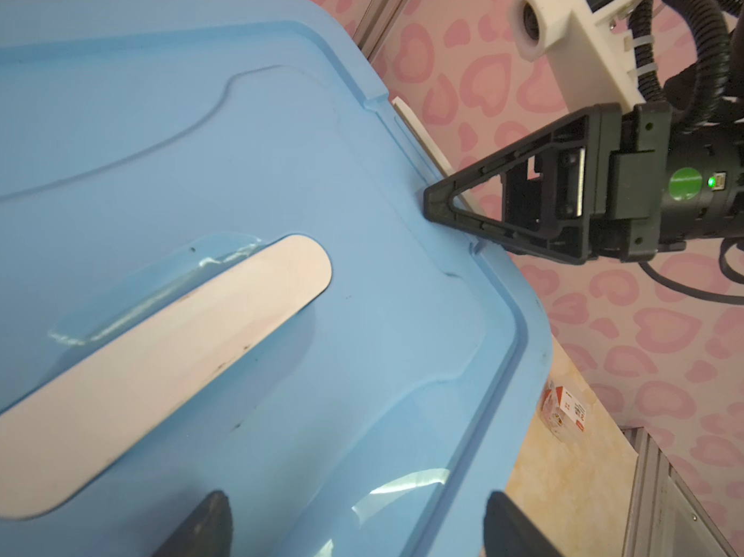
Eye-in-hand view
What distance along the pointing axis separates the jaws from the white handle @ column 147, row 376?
Something like 0.020 m.
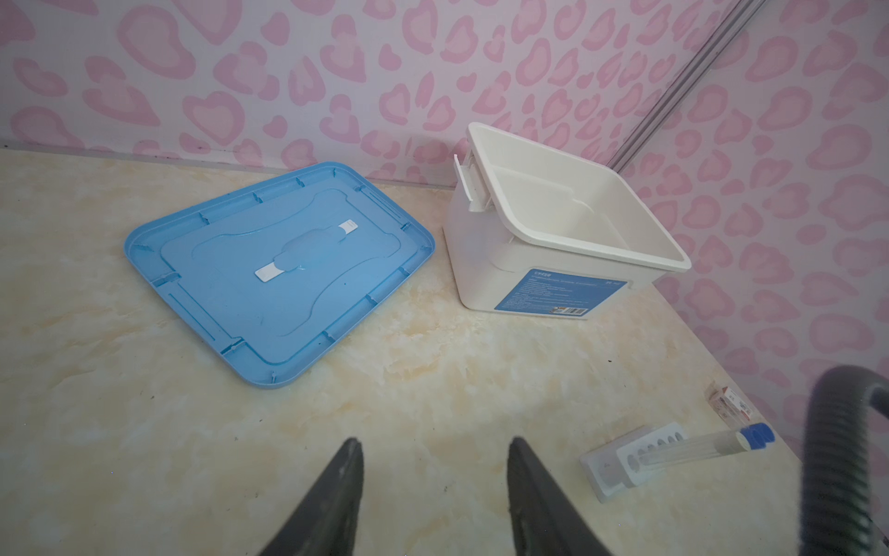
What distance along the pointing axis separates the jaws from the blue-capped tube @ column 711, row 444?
Something like 0.133 m.
